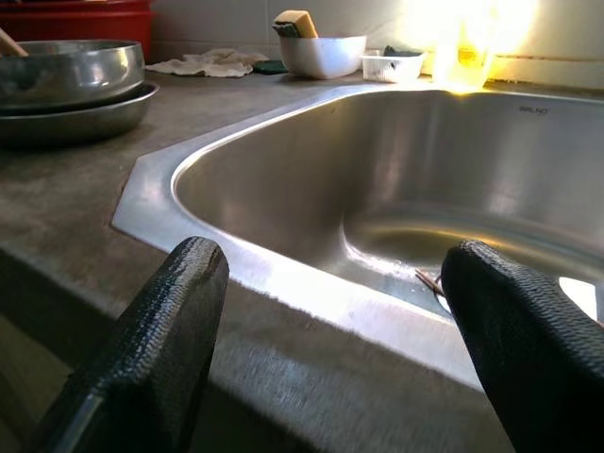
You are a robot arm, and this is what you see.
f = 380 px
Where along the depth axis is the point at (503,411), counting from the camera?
~3.1 inches
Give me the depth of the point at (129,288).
~5.4 inches
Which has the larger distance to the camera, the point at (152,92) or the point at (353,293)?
the point at (152,92)
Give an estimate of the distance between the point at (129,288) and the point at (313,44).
~18.3 inches
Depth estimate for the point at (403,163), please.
~20.4 inches
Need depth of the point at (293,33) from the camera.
~20.4 inches
